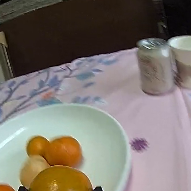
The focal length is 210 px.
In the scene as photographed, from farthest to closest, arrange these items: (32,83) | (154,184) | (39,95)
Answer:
(32,83)
(39,95)
(154,184)

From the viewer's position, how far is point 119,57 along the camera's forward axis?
0.55 meters

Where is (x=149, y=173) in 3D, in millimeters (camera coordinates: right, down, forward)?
(69, 92, 245)

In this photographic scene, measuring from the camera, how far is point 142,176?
0.801 feet

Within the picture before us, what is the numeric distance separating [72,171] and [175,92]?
31.4 centimetres

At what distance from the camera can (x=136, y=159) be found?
0.881ft

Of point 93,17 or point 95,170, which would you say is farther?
point 93,17

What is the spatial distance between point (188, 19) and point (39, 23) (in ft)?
2.47

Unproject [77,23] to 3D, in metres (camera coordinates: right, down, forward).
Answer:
(-0.081, -0.380, 1.079)

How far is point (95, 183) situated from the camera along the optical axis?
239 mm

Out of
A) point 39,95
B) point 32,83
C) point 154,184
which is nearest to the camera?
point 154,184

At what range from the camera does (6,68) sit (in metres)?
1.15

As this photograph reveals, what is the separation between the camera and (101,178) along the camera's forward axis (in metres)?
0.24

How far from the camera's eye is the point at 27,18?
108.2 centimetres

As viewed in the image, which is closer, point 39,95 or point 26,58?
point 39,95

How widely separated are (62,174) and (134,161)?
0.17m

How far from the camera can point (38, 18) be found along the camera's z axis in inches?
42.49

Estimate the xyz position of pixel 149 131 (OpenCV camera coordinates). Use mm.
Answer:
(82, 50, 310)

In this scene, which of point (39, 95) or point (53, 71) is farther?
point (53, 71)

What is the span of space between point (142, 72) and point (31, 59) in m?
0.90

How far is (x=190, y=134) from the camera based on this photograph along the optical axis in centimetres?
28.4

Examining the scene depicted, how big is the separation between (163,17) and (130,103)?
0.81 m

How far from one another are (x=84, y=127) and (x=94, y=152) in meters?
0.05
